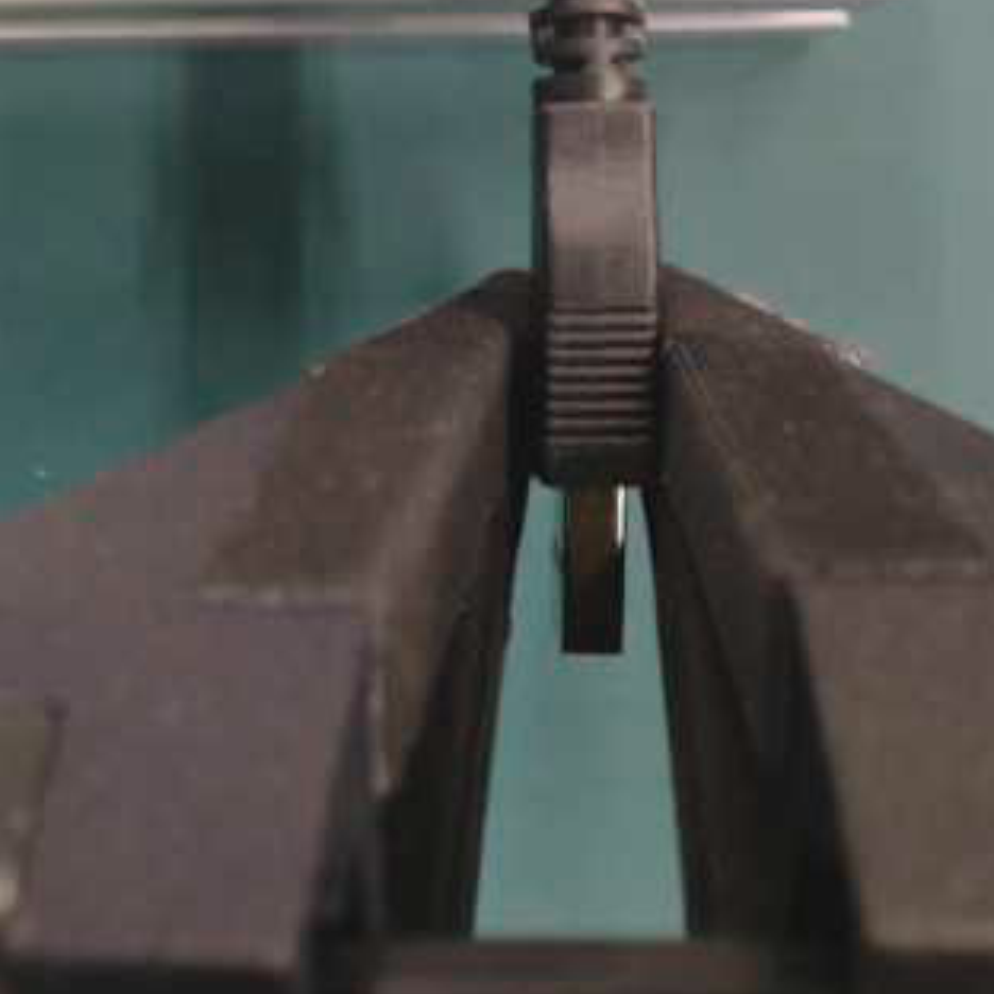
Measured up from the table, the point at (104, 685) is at 11.8 cm.
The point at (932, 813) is 12.5 cm above the table.
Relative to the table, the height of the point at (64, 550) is 10.8 cm.
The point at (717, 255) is 0.0 cm above the table.
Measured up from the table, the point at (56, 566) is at 10.9 cm.
